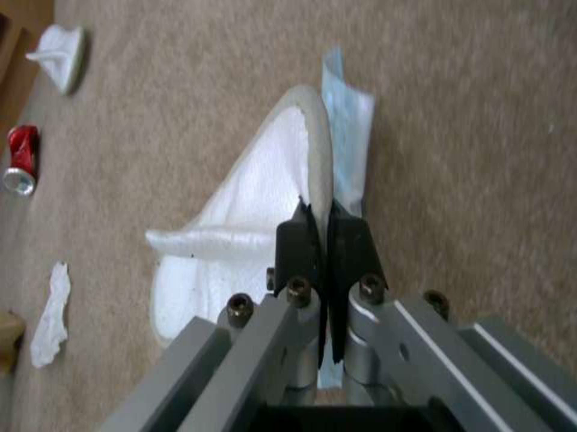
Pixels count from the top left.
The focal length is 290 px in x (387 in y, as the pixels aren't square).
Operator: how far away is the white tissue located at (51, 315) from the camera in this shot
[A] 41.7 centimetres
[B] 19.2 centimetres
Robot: A
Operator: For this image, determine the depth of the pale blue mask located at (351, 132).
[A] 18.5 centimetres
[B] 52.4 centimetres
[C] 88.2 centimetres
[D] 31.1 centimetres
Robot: A
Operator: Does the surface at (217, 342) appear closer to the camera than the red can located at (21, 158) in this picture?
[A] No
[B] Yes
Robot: B
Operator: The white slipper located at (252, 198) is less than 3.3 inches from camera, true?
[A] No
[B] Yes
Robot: A
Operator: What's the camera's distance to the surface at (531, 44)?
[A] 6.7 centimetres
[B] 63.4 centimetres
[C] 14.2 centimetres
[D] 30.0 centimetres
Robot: C
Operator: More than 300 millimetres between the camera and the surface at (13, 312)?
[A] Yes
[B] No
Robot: A
